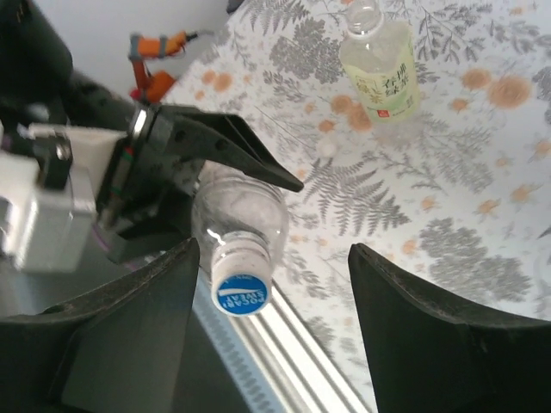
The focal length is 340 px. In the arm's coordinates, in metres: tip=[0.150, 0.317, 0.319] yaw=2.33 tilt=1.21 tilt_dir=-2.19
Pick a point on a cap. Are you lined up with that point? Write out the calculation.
Cap: pixel (242, 266)
Going straight down, the gripper lands at: (390, 287)
Gap right in the picture ≈ -0.020 m
Gap up in the picture ≈ -0.006 m (measured parallel to the ground, though from here the point appears above the landing spot)
Picture right, in the arm's axes = (cos(yaw), sin(yaw)) = (cos(2.33), sin(2.33)) = (-0.688, 0.725)
Picture up, in the arm's axes = (-sin(yaw), cos(yaw)) = (-0.725, -0.688)
Move = gap right · picture right + gap up · picture up = -0.020 · (-0.688, 0.725) + (-0.006) · (-0.725, -0.688) = (0.018, -0.010) m
Goal = tip + move = (0.150, 0.317) + (0.018, -0.010) = (0.168, 0.307) m
Length of the move = √(0.018² + (-0.010)²) = 0.021 m
Lined up (within 0.02 m)? 0.021 ≥ 0.02, so no
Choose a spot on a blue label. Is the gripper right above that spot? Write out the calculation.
Blue label: pixel (242, 294)
Going straight down, the gripper lands at: (390, 287)
Gap right in the picture ≈ -0.022 m
Gap up in the picture ≈ -0.019 m
Picture right, in the arm's axes = (cos(yaw), sin(yaw)) = (cos(2.33), sin(2.33)) = (-0.688, 0.725)
Picture up, in the arm's axes = (-sin(yaw), cos(yaw)) = (-0.725, -0.688)
Move = gap right · picture right + gap up · picture up = -0.022 · (-0.688, 0.725) + (-0.019) · (-0.725, -0.688) = (0.029, -0.003) m
Goal = tip + move = (0.150, 0.317) + (0.029, -0.003) = (0.179, 0.314) m
Length of the move = √(0.029² + (-0.003)²) = 0.029 m
Lined up (within 0.02 m)? 0.029 ≥ 0.02, so no
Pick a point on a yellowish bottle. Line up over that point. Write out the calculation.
Yellowish bottle: pixel (377, 58)
Going straight down, the gripper lands at: (390, 287)
Gap right in the picture ≈ 0.036 m (measured parallel to the ground, though from here the point appears left of the landing spot)
Gap up in the picture ≈ 0.183 m
Picture right, in the arm's axes = (cos(yaw), sin(yaw)) = (cos(2.33), sin(2.33)) = (-0.688, 0.725)
Picture up, in the arm's axes = (-sin(yaw), cos(yaw)) = (-0.725, -0.688)
Move = gap right · picture right + gap up · picture up = 0.036 · (-0.688, 0.725) + 0.183 · (-0.725, -0.688) = (-0.157, -0.100) m
Goal = tip + move = (0.150, 0.317) + (-0.157, -0.100) = (-0.007, 0.217) m
Length of the move = √((-0.157)² + (-0.100)²) = 0.186 m
Already lined up (within 0.02 m)? 0.186 ≥ 0.02, so no
